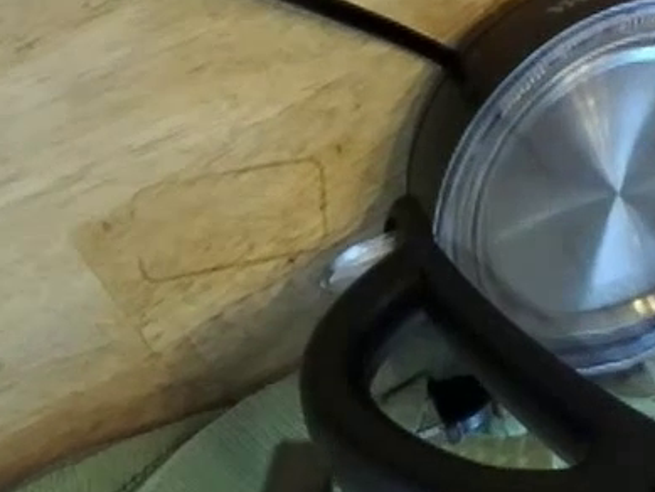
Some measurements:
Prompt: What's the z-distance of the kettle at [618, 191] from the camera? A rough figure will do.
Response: 17 in.

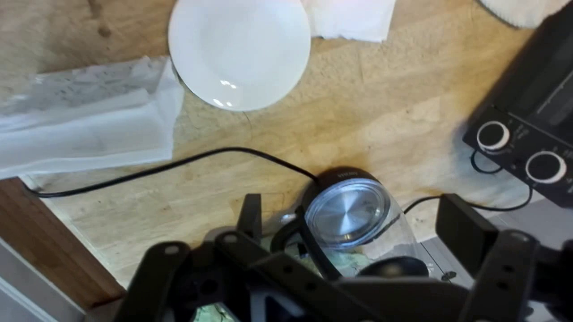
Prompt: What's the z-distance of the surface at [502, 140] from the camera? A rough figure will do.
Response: 20 in.

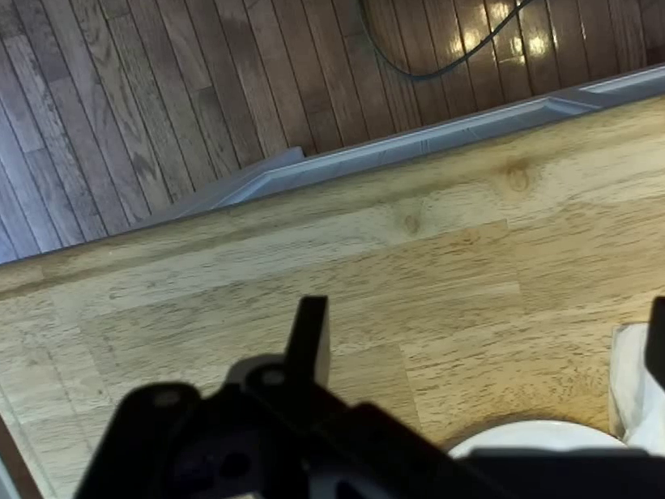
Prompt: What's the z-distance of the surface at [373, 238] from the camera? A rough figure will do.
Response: 15 in.

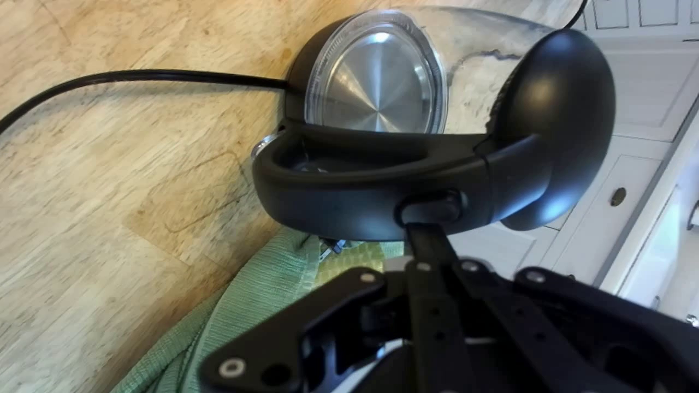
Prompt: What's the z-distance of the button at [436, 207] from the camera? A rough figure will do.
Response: 7 in.

